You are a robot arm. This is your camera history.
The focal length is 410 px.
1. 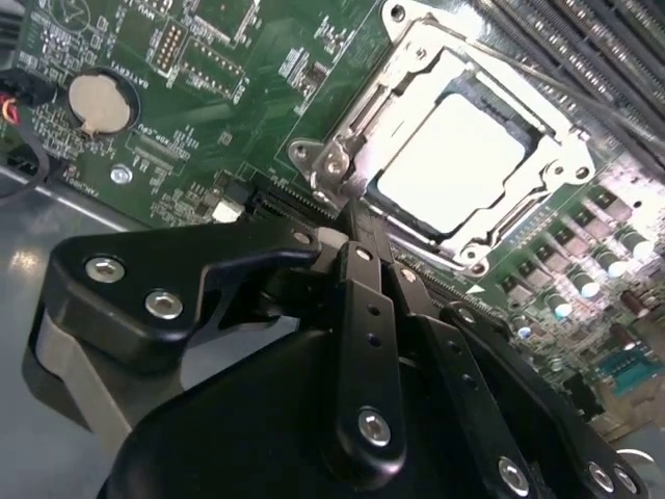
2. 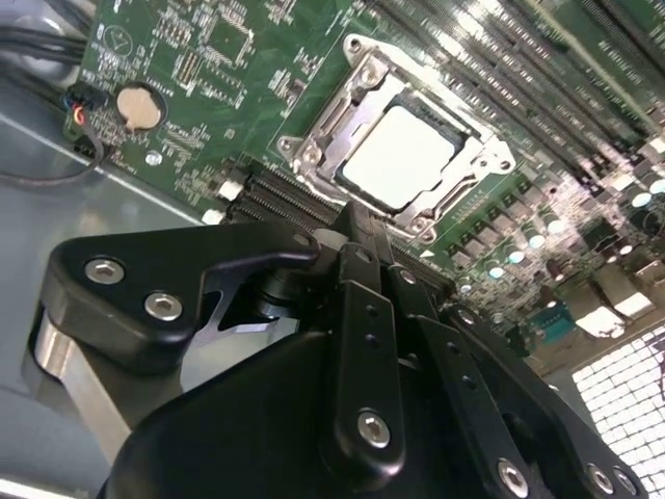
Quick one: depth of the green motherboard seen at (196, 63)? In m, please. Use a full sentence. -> The green motherboard seen at (196, 63) sits 0.183 m from the camera.
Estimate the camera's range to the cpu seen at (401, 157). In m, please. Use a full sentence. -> Measured from the camera, the cpu seen at (401, 157) is 0.197 m away.
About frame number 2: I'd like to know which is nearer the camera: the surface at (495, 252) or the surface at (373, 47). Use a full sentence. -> Comparing the surface at (495, 252) with the surface at (373, 47), the nearer to the camera is the surface at (373, 47).
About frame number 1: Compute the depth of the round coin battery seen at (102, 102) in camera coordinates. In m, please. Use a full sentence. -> The round coin battery seen at (102, 102) sits 0.137 m from the camera.
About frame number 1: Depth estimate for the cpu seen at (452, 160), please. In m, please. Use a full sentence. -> The distance between the lens and the cpu seen at (452, 160) is 0.148 m.
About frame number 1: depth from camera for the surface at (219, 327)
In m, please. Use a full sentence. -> Looking through the camera, the surface at (219, 327) is about 0.099 m away.
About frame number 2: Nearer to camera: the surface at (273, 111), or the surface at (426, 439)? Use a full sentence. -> Between the surface at (273, 111) and the surface at (426, 439), the one that comes first in depth is the surface at (426, 439).
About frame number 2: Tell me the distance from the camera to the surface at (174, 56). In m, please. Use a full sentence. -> The distance from the camera to the surface at (174, 56) is 0.181 m.
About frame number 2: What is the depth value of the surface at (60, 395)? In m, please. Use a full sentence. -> Measured from the camera, the surface at (60, 395) is 0.076 m away.
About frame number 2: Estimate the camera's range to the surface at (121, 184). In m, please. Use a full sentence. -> The surface at (121, 184) is at a depth of 0.213 m.
